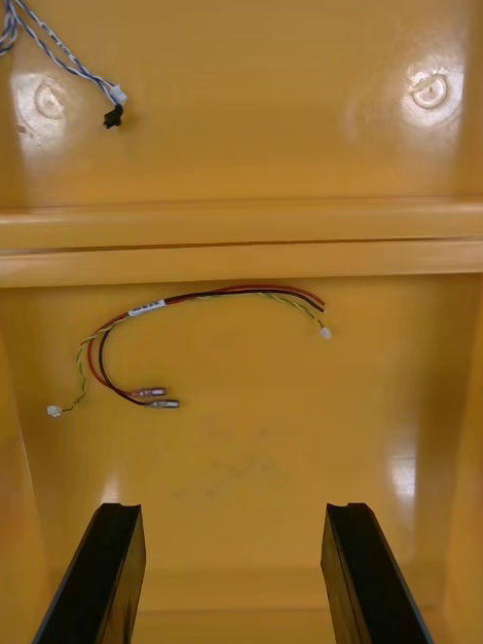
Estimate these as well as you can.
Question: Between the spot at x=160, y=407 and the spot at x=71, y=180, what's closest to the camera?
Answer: Pretty sure it's the spot at x=71, y=180.

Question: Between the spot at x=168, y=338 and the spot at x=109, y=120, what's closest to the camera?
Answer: Pretty sure it's the spot at x=109, y=120.

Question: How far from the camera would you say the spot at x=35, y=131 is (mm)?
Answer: The spot at x=35, y=131 sits about 222 millimetres away.

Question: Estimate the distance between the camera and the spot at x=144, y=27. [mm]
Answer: It's about 209 millimetres away.

